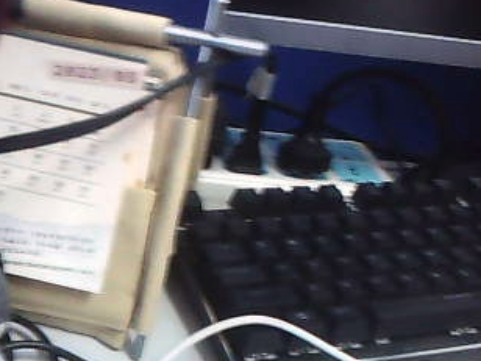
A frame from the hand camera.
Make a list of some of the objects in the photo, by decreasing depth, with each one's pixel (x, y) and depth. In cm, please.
1. white power strip: [352, 163], 52.0 cm
2. black cable: [325, 100], 48.3 cm
3. black cable: [245, 157], 48.0 cm
4. black power plug: [305, 155], 47.8 cm

